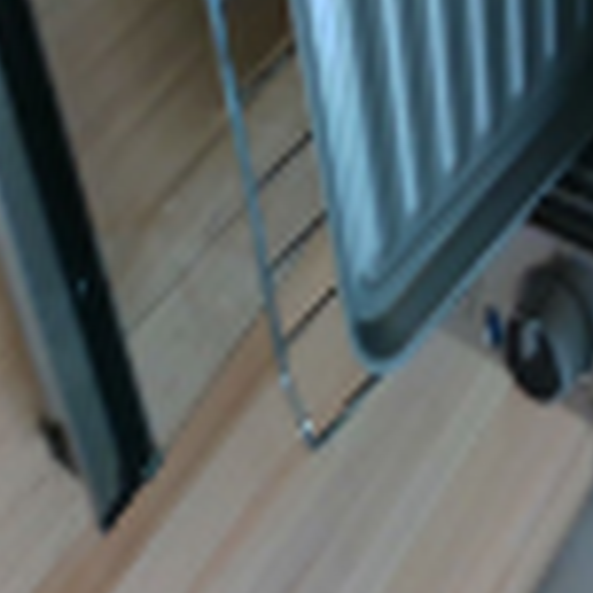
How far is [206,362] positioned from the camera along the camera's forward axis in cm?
44.3

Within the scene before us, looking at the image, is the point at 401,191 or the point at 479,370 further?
the point at 479,370

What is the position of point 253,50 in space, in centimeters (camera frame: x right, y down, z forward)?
(-1.9, -8.0, 42.4)

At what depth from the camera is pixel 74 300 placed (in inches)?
13.90

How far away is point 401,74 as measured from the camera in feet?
1.16

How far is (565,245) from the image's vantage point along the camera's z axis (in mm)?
421

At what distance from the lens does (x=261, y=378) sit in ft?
1.56

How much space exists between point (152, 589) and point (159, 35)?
0.619 feet

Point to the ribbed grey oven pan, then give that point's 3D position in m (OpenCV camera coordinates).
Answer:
(472,74), at (0.069, -0.065, 0.382)

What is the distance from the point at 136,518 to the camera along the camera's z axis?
0.43 m

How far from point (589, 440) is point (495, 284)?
351 millimetres

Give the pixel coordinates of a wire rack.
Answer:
(261, 230)

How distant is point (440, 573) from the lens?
655 millimetres

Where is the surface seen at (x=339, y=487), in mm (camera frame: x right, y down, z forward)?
(25, 82, 548)

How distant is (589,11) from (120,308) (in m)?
0.23

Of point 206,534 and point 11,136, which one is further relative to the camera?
point 206,534

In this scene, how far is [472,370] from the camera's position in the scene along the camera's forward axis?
0.62 metres

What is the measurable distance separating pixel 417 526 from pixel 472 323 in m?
0.17
